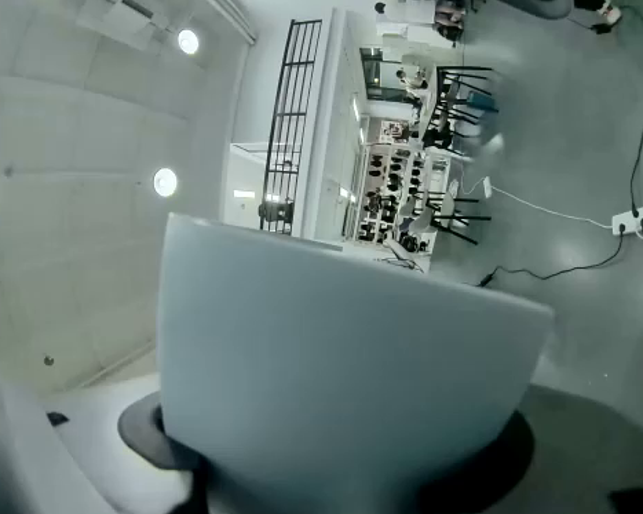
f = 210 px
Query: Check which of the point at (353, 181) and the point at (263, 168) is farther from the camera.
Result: the point at (353, 181)
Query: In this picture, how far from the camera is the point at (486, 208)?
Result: 6.9 feet
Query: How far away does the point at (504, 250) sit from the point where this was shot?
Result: 5.5 feet
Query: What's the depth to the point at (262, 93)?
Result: 12.4 feet
